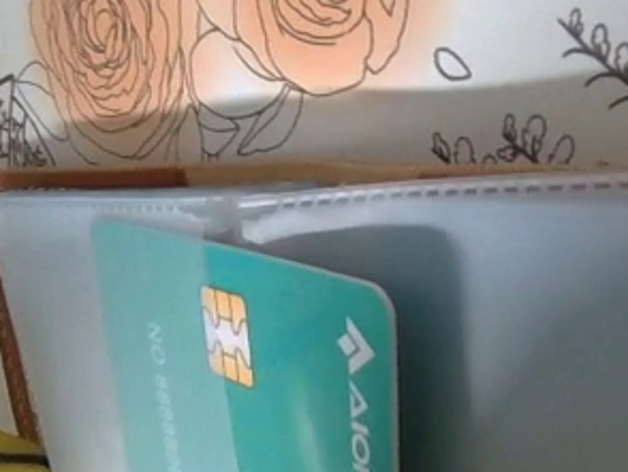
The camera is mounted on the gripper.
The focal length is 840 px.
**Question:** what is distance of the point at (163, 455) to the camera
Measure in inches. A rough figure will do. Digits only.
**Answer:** 4

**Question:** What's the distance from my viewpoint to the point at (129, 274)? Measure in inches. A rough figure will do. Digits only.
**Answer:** 4

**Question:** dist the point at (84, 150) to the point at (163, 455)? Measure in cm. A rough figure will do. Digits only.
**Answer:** 5

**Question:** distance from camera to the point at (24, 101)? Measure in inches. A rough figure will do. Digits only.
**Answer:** 6

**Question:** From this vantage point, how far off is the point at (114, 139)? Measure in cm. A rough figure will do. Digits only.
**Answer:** 13

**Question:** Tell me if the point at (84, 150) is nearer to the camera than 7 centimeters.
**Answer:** no

